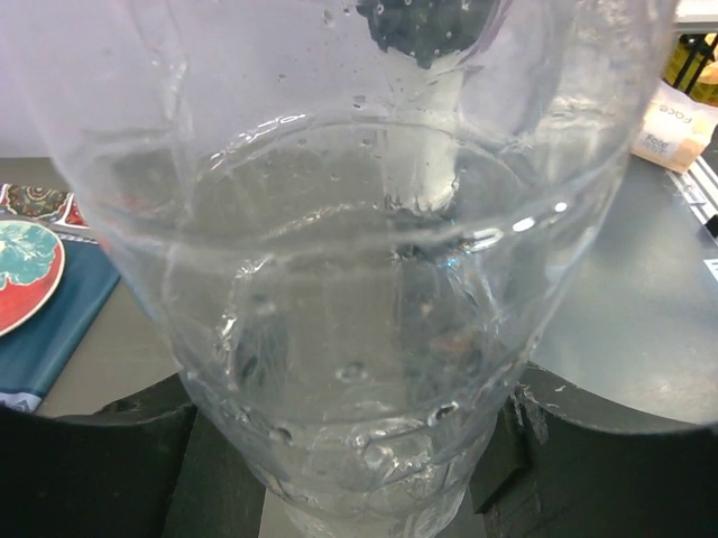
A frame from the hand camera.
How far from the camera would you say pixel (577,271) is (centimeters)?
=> ~62.9 centimeters
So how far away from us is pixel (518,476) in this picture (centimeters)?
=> ~8.2 centimeters
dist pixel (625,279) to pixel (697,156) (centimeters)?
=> ~28.6 centimeters
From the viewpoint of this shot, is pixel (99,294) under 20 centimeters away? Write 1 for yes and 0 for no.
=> 0
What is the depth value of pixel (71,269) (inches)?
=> ~24.2 inches
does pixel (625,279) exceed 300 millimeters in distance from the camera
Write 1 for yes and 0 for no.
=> 1
